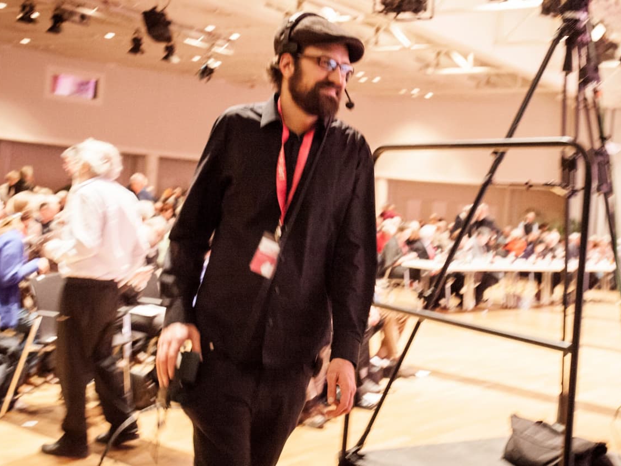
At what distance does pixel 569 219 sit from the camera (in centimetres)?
302

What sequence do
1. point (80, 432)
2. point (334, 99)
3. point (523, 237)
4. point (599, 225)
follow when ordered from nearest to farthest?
1. point (334, 99)
2. point (80, 432)
3. point (523, 237)
4. point (599, 225)

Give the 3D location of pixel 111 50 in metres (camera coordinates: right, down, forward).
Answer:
(-3.68, -3.38, 14.14)

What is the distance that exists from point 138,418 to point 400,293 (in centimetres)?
690

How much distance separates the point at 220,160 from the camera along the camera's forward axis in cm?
173

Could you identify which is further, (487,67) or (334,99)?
(487,67)

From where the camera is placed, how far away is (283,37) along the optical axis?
167 cm

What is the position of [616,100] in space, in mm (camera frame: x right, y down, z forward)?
(6275, -2720, 14835)

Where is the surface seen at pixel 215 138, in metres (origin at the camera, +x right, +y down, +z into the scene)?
(-0.21, -0.22, 1.72)

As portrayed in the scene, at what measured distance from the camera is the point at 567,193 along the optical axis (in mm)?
2865

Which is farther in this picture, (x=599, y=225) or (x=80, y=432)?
(x=599, y=225)

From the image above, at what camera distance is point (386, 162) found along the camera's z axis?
1842 centimetres

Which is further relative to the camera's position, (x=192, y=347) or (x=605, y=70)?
(x=605, y=70)

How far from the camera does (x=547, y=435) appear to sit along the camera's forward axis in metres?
2.87

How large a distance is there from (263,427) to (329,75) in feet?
2.64

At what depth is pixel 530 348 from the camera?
7.46 m

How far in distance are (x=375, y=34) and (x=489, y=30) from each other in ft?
6.70

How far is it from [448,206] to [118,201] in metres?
15.2

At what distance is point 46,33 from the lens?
42.1 ft

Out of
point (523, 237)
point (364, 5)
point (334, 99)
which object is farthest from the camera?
point (523, 237)

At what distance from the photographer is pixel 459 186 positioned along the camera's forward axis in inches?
710

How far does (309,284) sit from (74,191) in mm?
2330

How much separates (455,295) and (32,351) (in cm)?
657
